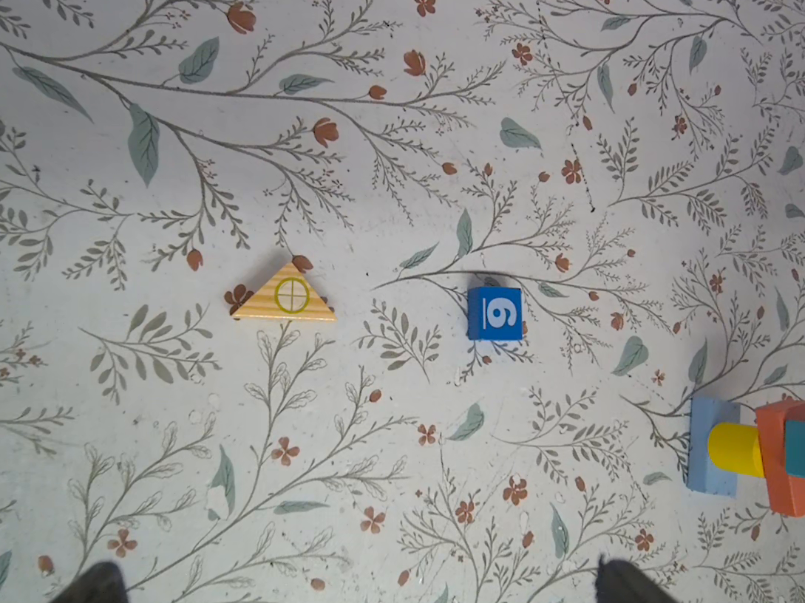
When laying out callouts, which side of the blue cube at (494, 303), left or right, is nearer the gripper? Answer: Left
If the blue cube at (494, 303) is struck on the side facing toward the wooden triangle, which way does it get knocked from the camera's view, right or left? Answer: Right
